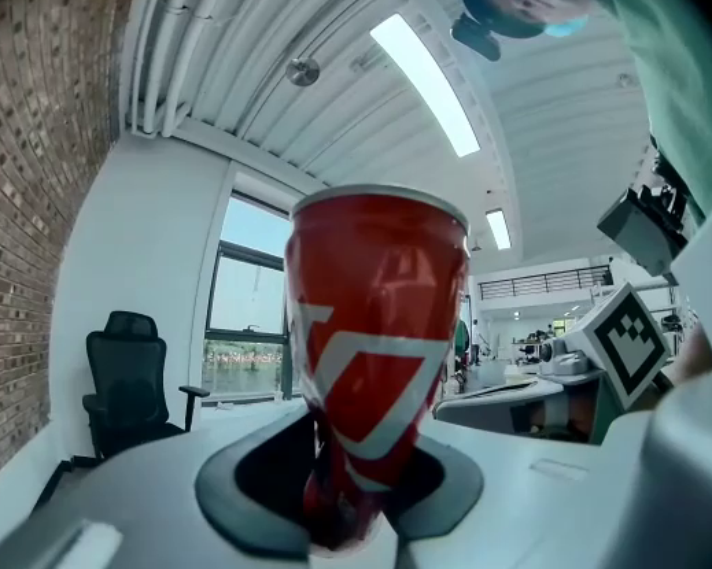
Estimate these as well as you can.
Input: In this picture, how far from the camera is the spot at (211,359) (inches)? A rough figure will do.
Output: 59 inches
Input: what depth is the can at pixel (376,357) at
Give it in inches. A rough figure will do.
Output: 2 inches
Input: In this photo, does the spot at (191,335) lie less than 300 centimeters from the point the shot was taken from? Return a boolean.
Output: true
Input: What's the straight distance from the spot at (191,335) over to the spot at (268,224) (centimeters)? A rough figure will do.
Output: 148 centimeters
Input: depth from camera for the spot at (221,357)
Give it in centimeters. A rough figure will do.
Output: 158 centimeters
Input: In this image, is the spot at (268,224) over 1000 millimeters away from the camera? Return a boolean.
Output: true
